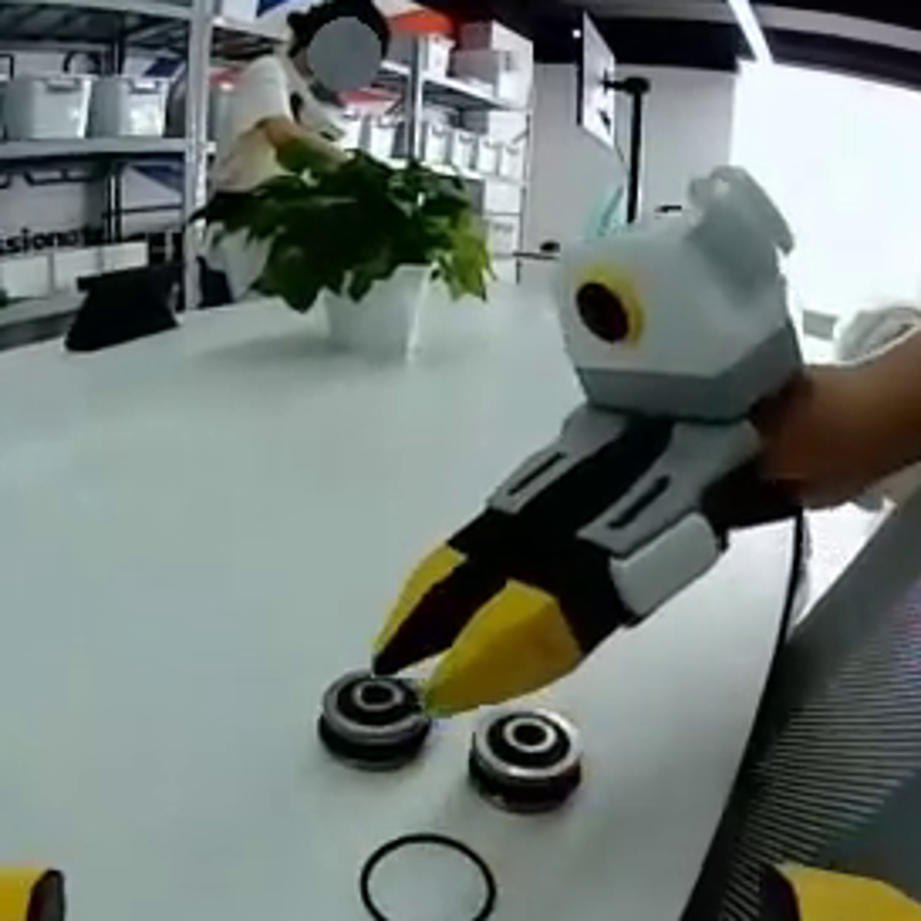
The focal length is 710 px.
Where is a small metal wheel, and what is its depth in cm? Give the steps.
Pixel: (524, 760)
Opposite edges: (470, 760), (578, 760)
Size in pixels = 578 - 470 = 108 px
Actual size ~ 4.0 cm
Distance from the camera = focal length * actual size / size in pixels = 710 * 4.0 / 108 = 26.3 cm
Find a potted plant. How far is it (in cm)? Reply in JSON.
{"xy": [359, 231], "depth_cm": 86.0}
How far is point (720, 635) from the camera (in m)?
0.36
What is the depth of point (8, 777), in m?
0.24
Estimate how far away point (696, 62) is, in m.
4.48
